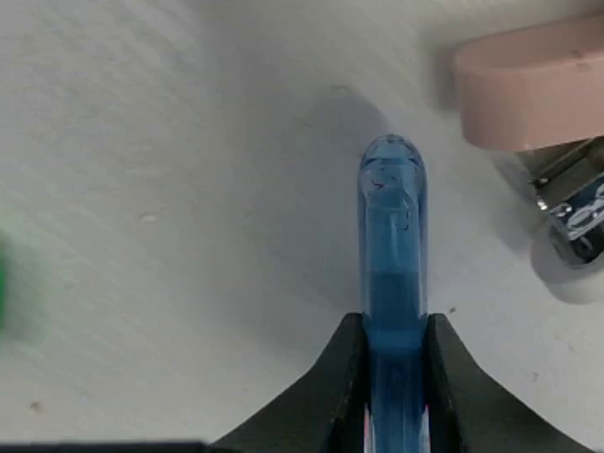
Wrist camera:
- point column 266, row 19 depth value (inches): 5
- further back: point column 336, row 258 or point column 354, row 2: point column 336, row 258
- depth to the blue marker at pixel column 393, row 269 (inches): 5
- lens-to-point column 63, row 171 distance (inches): 5
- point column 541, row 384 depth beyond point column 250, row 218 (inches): 1
